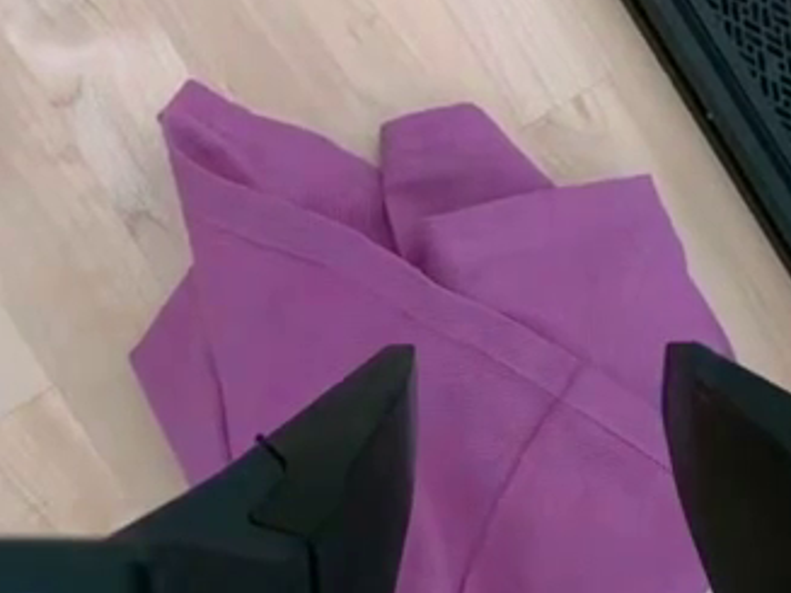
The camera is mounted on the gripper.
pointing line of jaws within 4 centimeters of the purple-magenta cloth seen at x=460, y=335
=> No.
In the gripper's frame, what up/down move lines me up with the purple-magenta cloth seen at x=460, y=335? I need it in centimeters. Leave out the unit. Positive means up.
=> -6.0
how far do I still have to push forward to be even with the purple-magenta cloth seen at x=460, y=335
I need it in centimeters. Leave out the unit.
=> 12.9
